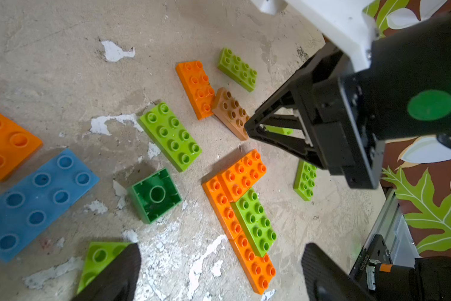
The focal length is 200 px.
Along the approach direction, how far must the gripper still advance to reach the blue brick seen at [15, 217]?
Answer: ~28 millimeters
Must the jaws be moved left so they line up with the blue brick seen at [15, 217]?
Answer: yep
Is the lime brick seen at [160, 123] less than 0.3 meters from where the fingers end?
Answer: yep
